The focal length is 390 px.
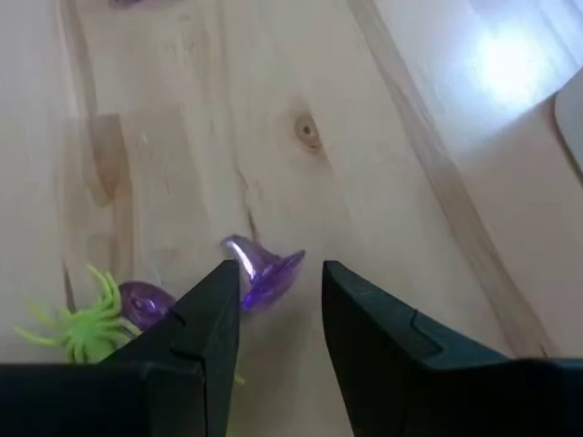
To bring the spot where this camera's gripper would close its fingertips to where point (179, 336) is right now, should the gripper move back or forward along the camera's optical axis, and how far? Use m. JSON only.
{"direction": "back", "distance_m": 0.047}

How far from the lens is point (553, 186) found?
0.148 meters

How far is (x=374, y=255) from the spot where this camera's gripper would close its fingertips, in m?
0.031

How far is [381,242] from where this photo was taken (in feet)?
0.417

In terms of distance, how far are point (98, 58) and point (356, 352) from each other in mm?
127

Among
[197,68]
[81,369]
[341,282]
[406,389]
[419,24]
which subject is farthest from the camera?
[419,24]

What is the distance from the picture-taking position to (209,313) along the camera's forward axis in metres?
0.072

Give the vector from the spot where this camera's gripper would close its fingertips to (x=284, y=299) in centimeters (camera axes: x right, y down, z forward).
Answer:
(-0.2, 0.5, 0.4)

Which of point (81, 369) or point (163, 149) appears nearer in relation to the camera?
point (81, 369)

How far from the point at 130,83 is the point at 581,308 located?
164mm

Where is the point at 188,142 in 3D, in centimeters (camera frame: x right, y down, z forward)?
(-3.4, -2.5, 12.7)

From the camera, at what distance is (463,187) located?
0.141m

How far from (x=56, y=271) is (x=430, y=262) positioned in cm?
11.1

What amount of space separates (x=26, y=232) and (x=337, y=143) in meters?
0.102

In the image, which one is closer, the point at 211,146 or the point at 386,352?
the point at 386,352

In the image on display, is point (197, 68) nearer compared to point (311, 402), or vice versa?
point (311, 402)

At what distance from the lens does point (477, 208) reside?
139 millimetres

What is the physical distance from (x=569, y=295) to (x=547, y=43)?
0.360ft

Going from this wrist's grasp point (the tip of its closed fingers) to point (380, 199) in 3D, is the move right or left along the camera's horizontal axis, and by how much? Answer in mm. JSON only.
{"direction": "right", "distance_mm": 29}

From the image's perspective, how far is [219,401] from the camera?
70 millimetres

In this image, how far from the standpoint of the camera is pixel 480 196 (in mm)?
141

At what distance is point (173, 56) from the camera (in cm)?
13.9

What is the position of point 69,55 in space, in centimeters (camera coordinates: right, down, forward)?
(-7.8, -5.8, 13.1)

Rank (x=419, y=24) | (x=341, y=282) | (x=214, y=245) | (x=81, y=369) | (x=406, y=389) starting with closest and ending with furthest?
(x=81, y=369) → (x=406, y=389) → (x=341, y=282) → (x=214, y=245) → (x=419, y=24)

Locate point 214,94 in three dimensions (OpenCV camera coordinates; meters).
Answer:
(-0.027, -0.044, 0.136)

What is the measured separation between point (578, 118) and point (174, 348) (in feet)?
0.519

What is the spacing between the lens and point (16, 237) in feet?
0.345
